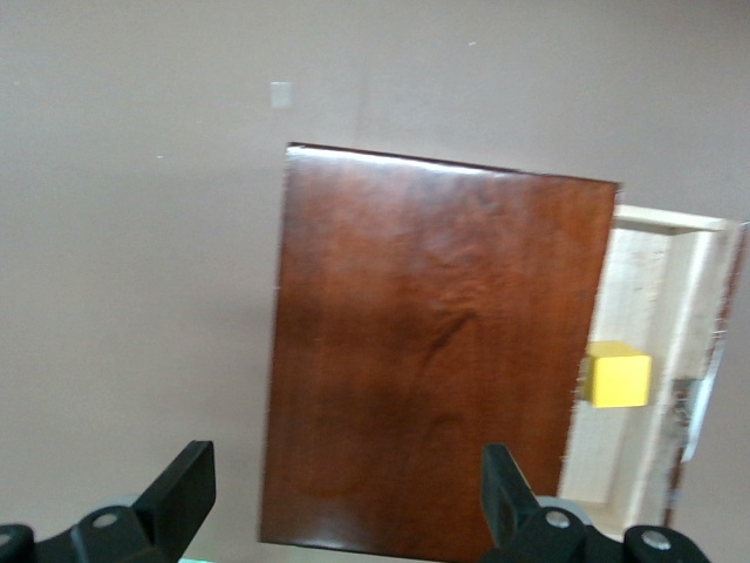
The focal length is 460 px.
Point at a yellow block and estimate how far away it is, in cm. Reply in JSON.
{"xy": [618, 377], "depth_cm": 41.3}
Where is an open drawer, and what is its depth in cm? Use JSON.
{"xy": [650, 293], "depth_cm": 45.0}
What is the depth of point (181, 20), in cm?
51.9
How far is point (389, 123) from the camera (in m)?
0.540
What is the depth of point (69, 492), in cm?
62.1
